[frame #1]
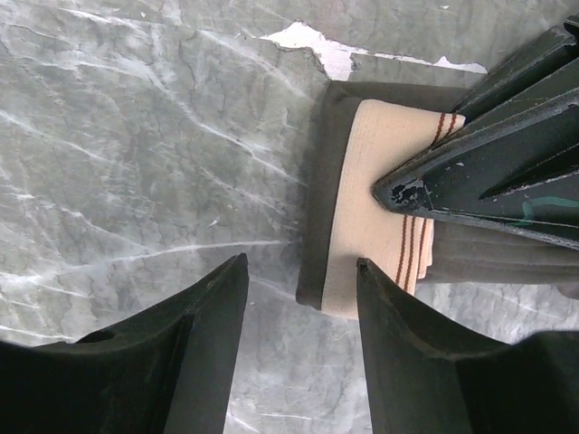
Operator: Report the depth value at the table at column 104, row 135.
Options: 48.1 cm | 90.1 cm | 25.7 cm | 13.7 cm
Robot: 13.7 cm
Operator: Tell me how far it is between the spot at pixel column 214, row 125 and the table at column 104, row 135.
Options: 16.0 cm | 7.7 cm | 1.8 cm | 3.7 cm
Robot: 3.7 cm
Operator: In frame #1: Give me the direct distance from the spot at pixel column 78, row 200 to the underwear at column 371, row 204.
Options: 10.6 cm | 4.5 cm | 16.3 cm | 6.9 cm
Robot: 10.6 cm
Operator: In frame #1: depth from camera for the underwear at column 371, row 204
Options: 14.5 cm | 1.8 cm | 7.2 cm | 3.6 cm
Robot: 14.5 cm
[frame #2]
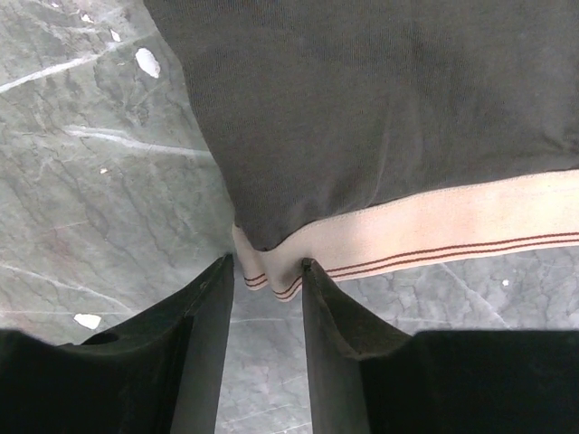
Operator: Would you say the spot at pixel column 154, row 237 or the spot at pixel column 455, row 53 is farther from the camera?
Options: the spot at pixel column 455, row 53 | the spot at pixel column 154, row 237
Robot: the spot at pixel column 154, row 237
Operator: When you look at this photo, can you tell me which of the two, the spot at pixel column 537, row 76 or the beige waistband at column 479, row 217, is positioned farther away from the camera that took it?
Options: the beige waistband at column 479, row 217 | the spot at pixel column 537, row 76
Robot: the beige waistband at column 479, row 217
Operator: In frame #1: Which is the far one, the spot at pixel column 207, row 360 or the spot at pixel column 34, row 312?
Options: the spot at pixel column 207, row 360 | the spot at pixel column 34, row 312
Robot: the spot at pixel column 34, row 312
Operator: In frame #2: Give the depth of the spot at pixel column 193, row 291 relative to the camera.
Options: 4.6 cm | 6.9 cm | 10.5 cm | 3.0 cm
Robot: 10.5 cm
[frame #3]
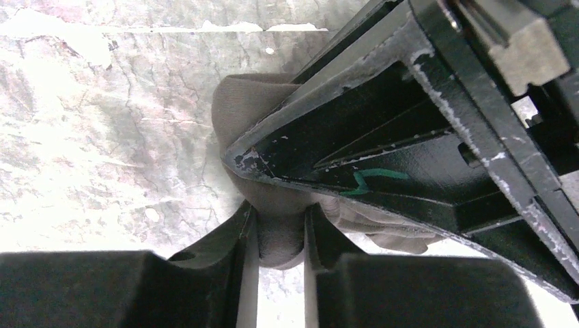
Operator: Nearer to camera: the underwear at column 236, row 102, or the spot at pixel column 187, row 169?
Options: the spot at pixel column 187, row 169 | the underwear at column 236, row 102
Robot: the underwear at column 236, row 102
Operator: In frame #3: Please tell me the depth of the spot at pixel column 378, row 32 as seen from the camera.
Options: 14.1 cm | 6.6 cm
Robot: 6.6 cm
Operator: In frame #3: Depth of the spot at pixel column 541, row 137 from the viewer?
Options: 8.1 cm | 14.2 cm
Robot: 8.1 cm
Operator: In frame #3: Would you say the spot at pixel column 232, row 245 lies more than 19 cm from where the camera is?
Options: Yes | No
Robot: No
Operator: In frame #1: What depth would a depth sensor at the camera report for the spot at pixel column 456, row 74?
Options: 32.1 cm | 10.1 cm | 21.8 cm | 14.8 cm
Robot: 14.8 cm
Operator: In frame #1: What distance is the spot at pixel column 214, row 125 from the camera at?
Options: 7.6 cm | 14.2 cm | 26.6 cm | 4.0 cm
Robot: 14.2 cm
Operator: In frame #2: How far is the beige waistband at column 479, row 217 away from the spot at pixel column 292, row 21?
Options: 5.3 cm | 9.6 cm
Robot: 9.6 cm
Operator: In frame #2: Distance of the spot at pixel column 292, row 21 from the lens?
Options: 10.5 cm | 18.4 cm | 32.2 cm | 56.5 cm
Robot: 10.5 cm
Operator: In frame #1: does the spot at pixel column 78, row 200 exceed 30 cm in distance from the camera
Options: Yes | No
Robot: No
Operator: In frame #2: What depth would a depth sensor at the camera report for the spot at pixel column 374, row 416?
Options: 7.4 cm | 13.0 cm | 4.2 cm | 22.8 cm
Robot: 4.2 cm
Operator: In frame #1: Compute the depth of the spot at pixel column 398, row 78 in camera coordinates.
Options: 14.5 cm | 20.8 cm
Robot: 14.5 cm
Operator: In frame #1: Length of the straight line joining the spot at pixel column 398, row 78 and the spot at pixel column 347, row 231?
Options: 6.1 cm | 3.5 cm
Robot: 6.1 cm
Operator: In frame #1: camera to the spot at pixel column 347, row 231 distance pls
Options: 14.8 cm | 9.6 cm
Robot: 14.8 cm
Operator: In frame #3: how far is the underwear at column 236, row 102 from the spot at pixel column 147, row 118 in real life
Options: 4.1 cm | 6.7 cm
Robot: 4.1 cm
